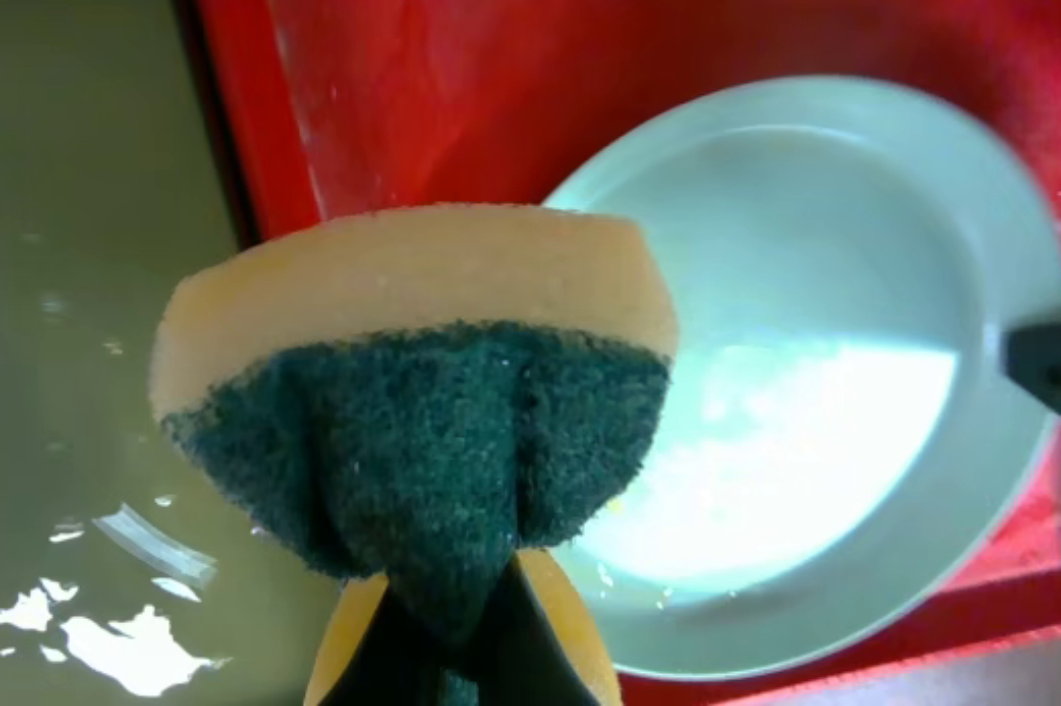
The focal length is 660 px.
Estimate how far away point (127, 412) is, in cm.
19.2
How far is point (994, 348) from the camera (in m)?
0.212
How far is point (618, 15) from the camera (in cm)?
17.2
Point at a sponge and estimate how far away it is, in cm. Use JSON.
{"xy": [412, 361], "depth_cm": 6.1}
